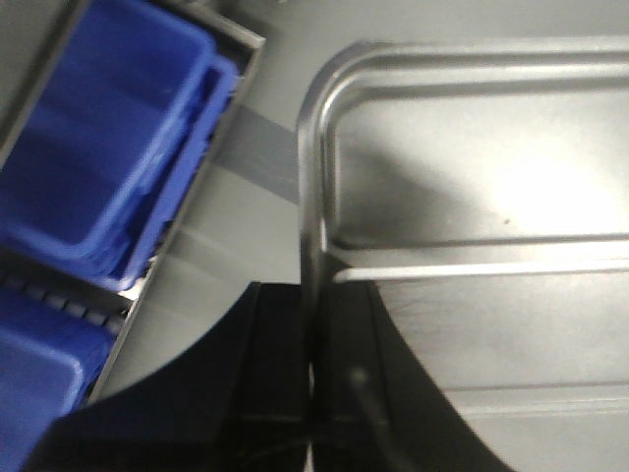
- Measure the straight-line distance from the silver tray @ x=472, y=197 to the spot at x=389, y=369. Measure in millimetres. Roughly is fine.
- Estimated: 74 mm.
- Of the silver tray @ x=472, y=197 and the spot at x=314, y=392, which sits deeper in the scene?
- That's the silver tray @ x=472, y=197.
- how far away is the spot at x=456, y=403 from the camera in this shot
Measure in millimetres. Roughly is fine.
- Roughly 146 mm.
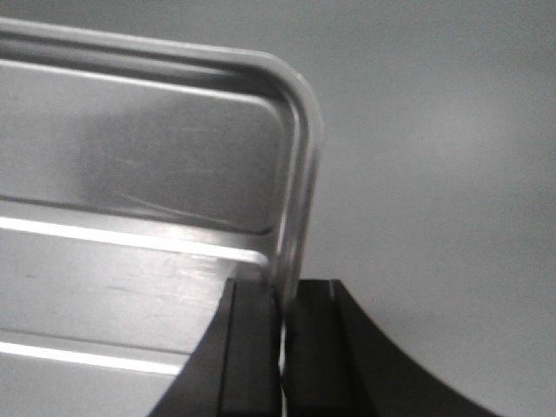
- Measure the straight-line distance from the spot at x=101, y=179 to the tray @ x=131, y=148. Measure in millimetres. Roughly is fine.
- Estimated: 13 mm.
- how far away is the spot at x=148, y=269 from the camera in this shot
Measure in millimetres. Roughly is fine.
- Roughly 139 mm.
